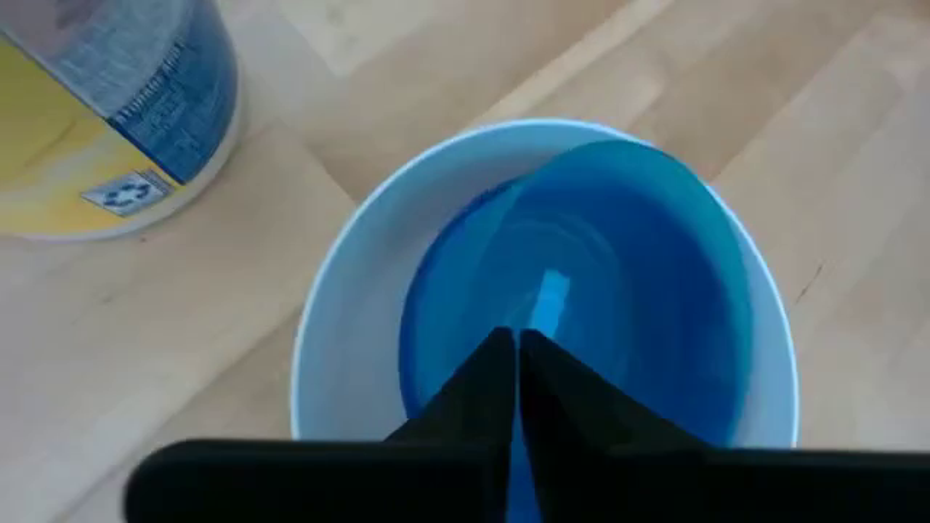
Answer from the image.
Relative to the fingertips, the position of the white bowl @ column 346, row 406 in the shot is lower.
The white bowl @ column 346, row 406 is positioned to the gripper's left.
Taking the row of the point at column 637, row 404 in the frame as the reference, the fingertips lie above it.
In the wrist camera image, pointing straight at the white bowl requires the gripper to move down.
